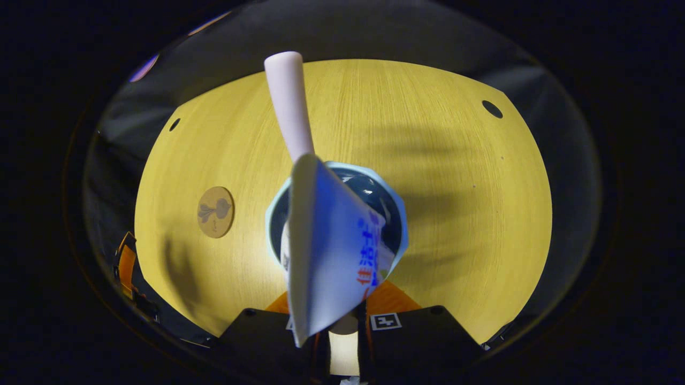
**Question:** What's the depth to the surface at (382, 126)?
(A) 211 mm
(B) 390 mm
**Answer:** A

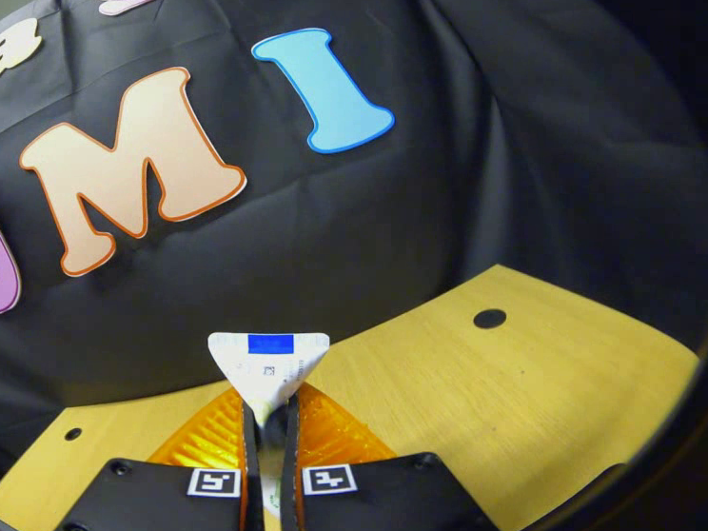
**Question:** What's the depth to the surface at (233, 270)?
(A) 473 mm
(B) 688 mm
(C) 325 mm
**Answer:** A

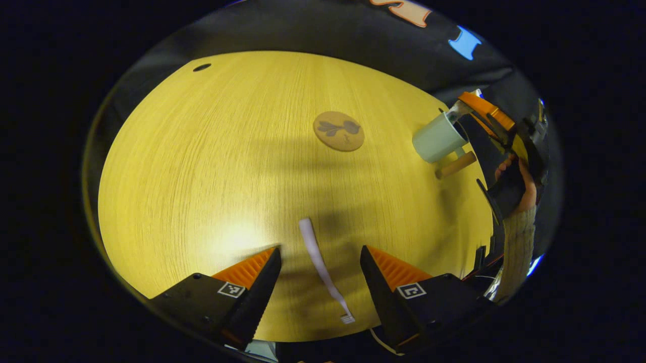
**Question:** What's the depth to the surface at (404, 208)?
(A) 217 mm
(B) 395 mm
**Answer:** A

